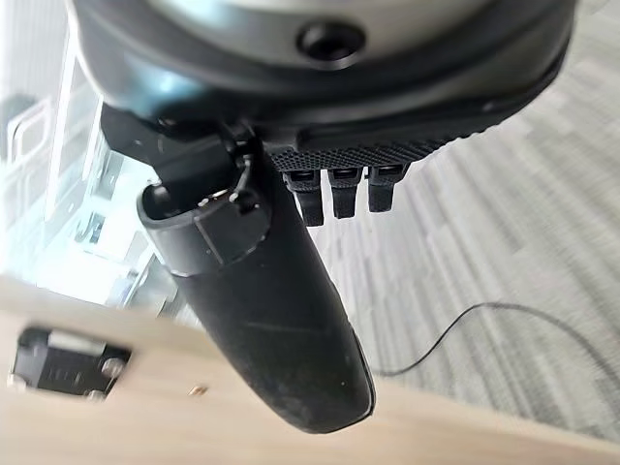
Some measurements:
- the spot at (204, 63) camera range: 48mm.
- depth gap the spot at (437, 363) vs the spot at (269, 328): 772mm.
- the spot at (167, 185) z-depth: 60mm.
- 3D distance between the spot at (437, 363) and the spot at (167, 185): 950mm.
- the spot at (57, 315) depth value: 136mm.
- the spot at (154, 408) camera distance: 168mm.
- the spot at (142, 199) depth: 62mm.
